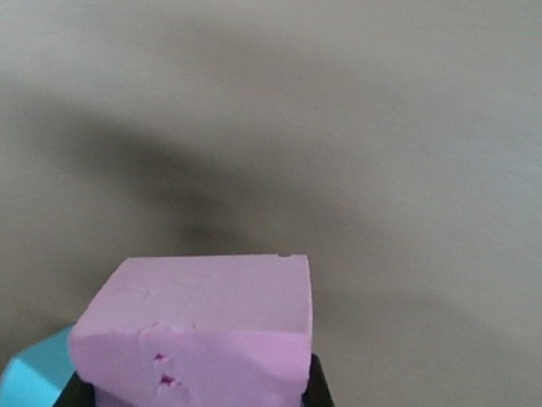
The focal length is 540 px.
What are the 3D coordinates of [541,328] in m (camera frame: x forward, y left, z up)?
(0.274, -0.132, -0.061)

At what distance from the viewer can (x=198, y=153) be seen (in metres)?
0.306

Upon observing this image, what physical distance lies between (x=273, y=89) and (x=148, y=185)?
0.092 metres

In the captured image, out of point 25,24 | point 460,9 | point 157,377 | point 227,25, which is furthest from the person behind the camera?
point 25,24

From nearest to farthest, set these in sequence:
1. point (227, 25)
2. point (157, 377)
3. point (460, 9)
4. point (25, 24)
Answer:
point (157, 377)
point (460, 9)
point (227, 25)
point (25, 24)

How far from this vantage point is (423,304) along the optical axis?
0.937ft

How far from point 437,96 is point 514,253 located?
8.7cm

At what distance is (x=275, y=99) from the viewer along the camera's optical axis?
0.964 ft

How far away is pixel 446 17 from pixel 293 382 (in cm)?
21.2

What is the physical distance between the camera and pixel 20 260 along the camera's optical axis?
1.107 feet

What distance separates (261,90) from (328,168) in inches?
2.22

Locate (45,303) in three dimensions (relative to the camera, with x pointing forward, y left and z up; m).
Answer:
(0.336, 0.144, -0.064)

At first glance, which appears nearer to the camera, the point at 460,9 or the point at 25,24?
the point at 460,9

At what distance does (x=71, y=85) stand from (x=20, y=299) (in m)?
0.142

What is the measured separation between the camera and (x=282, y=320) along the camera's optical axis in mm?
136

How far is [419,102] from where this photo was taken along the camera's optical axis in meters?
0.278

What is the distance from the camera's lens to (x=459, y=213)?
0.278 meters

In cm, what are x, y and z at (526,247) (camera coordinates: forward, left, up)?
(27.3, -12.5, -2.2)

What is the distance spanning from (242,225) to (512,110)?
15.0 centimetres

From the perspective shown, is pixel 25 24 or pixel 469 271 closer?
pixel 469 271

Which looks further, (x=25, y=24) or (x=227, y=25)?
(x=25, y=24)

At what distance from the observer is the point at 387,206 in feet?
0.937

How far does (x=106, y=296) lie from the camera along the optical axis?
14.9cm
